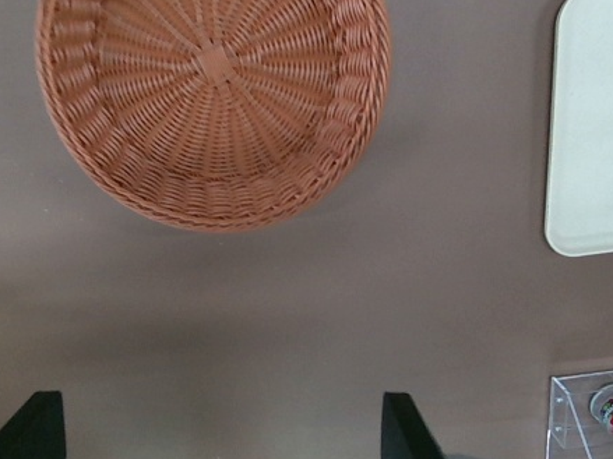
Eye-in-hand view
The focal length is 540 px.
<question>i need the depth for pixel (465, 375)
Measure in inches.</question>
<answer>25.0 in</answer>
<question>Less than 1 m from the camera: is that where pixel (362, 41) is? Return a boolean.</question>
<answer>true</answer>
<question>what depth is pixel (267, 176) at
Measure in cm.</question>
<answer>51.7 cm</answer>
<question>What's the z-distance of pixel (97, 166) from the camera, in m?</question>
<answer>0.463 m</answer>
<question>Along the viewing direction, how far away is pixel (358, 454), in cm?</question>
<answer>66.1 cm</answer>
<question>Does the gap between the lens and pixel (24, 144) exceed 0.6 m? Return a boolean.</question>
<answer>false</answer>
